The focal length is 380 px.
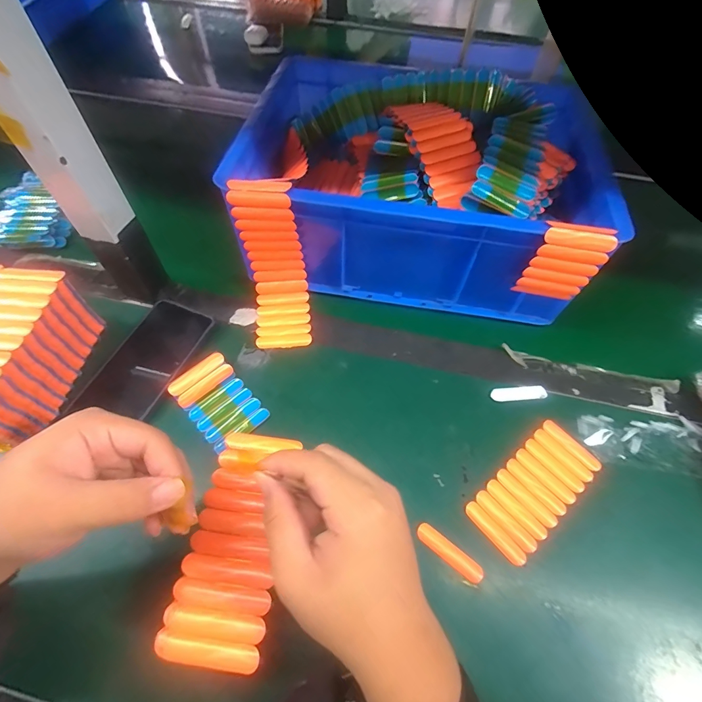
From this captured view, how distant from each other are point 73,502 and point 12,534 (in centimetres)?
3.1

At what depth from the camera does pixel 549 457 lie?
379mm

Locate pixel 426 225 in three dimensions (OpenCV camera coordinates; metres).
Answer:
(0.075, -0.124, 0.376)

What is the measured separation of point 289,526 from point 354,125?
0.506 metres

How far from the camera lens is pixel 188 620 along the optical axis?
10.25 inches

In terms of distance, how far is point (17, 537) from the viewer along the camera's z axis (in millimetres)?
190

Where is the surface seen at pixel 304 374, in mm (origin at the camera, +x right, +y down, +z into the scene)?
(-52, 26, 421)

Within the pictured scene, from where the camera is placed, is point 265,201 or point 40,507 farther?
point 265,201

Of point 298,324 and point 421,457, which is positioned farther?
point 298,324

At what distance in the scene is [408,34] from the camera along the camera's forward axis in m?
0.957

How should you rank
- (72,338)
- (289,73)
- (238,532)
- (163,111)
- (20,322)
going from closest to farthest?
(238,532)
(20,322)
(72,338)
(289,73)
(163,111)

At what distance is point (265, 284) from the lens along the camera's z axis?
0.469 metres

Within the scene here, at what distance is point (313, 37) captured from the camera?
100.4 centimetres

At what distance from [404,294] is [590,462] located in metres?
0.267

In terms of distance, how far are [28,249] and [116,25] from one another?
3.210 feet

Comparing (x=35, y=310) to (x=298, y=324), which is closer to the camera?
(x=35, y=310)

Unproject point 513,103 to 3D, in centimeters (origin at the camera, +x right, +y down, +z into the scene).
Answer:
(21.0, -32.0, 49.1)

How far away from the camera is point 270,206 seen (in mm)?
373

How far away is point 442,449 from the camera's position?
1.256 feet

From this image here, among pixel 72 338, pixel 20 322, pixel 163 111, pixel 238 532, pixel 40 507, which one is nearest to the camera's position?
pixel 40 507

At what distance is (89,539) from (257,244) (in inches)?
12.98

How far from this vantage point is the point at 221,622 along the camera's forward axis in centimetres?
25.9

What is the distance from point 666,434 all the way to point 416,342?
0.896 feet
